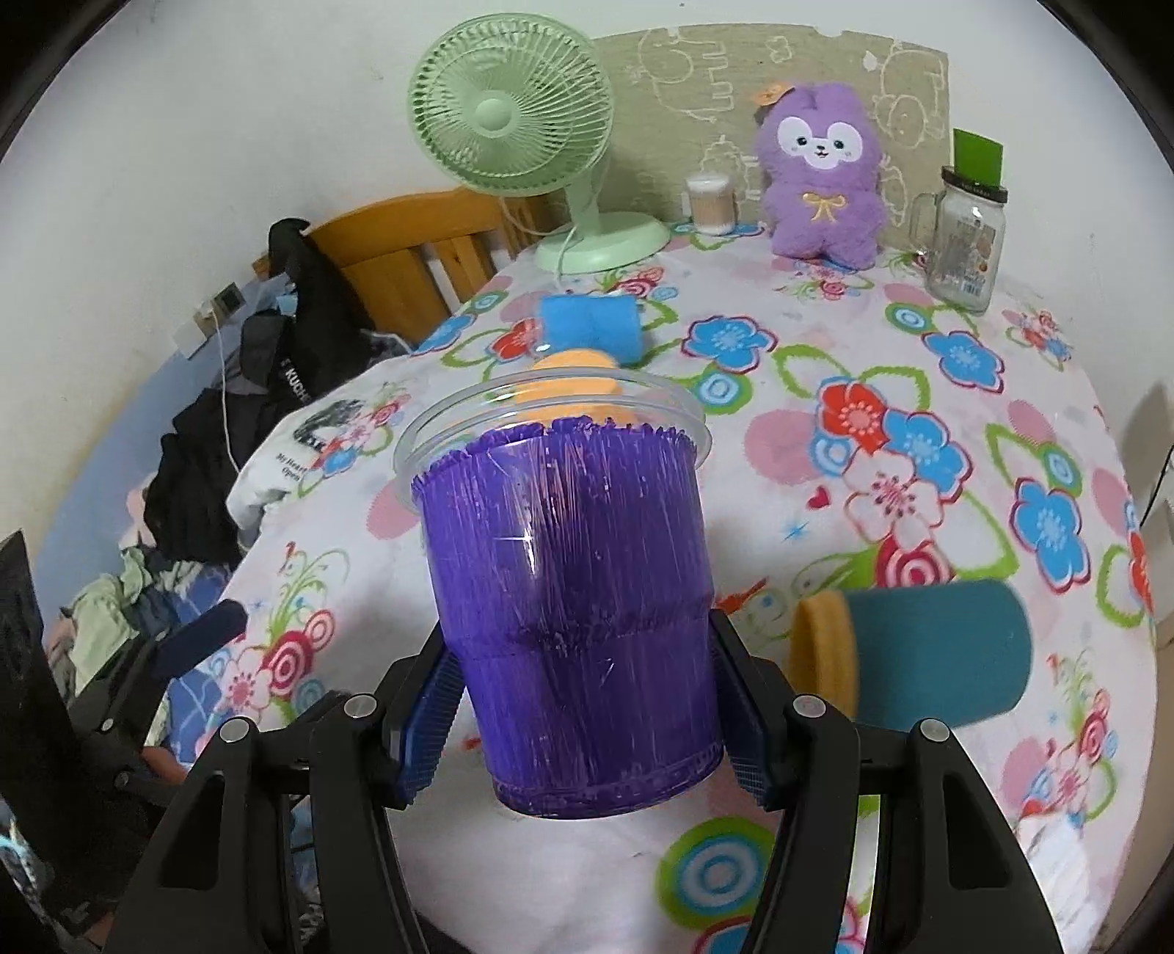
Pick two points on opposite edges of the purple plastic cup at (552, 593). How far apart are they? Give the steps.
True size ~ 5.5 cm
Edges: (436, 599), (713, 587)
Size in the image = sqrt((713 - 436)**2 + (599 - 587)**2) = 277 px
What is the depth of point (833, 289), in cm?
35.2
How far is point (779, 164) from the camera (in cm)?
33.8
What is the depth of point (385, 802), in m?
0.060
